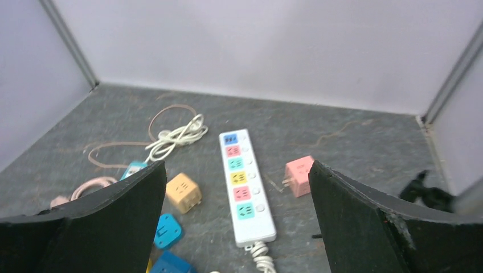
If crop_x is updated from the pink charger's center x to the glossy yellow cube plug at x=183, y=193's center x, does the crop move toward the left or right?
left
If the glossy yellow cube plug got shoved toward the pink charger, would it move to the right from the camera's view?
yes
